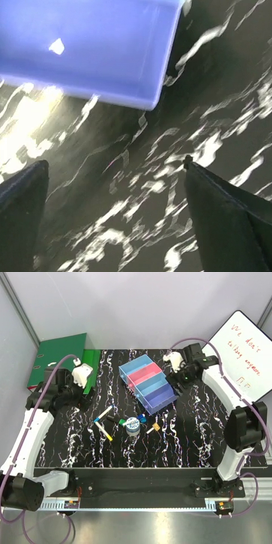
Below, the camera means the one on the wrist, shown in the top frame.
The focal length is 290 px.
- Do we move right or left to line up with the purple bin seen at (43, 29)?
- Looks like left.
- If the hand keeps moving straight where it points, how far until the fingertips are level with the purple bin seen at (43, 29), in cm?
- 15.0 centimeters from the fingertips.
